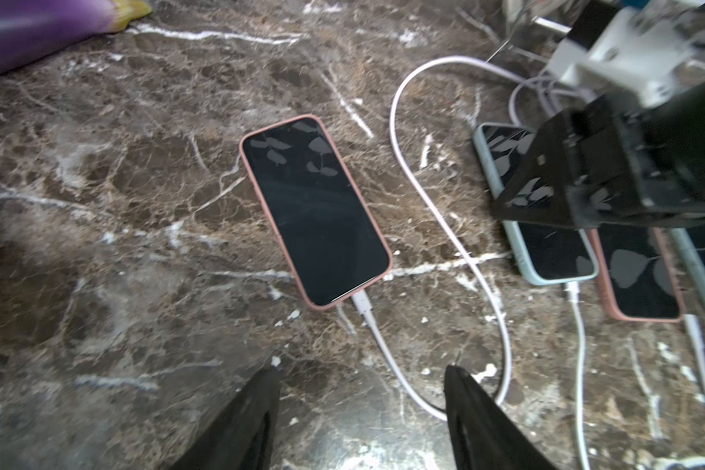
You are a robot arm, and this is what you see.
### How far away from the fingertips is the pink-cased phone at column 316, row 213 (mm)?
135mm

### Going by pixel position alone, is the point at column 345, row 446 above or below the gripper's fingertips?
below

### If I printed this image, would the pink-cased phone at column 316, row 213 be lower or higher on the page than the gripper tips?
higher

